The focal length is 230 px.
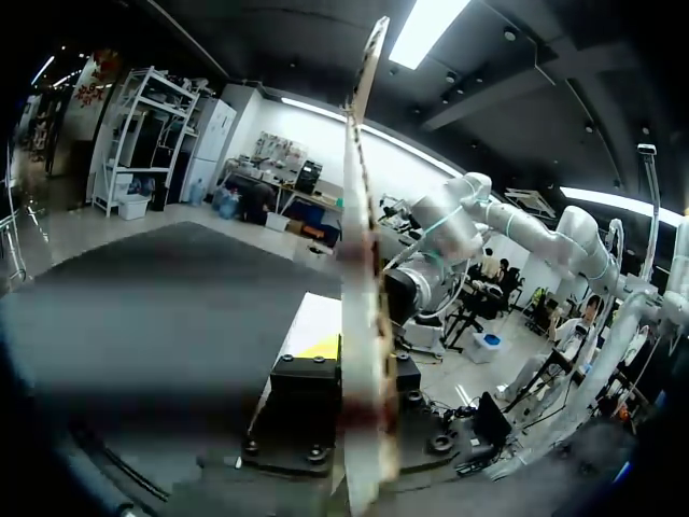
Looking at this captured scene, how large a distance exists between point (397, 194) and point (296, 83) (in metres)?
3.285

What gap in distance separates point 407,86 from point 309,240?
331.6 cm

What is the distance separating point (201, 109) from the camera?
8.822 ft

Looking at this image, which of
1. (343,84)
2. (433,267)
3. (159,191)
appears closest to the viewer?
(433,267)

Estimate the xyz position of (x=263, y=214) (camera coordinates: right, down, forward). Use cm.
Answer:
(-147.5, -67.3, 381.5)

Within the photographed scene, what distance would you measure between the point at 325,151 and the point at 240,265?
4.544 meters

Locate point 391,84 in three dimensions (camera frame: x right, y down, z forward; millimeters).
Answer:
(794, -2974, 3162)

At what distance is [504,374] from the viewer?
1.912m

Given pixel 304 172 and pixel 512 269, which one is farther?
pixel 304 172

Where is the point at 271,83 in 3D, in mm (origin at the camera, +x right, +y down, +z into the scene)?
(-1568, -3565, 3623)

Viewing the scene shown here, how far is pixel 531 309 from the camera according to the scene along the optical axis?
4878 mm

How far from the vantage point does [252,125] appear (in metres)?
4.245

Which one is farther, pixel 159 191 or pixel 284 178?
pixel 284 178

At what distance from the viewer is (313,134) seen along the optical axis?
14.443 ft

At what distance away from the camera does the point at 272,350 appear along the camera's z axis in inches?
12.21

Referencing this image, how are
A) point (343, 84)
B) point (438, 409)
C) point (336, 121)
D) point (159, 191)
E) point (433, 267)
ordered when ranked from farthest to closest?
point (336, 121) → point (343, 84) → point (159, 191) → point (438, 409) → point (433, 267)

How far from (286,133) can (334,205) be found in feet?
6.616

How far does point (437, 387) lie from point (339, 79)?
203.25 inches

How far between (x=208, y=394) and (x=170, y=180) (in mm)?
3769

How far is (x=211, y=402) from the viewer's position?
17.9 centimetres

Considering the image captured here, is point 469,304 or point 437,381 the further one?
point 469,304

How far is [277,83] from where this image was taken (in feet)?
11.934

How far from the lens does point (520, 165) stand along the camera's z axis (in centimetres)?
357.9
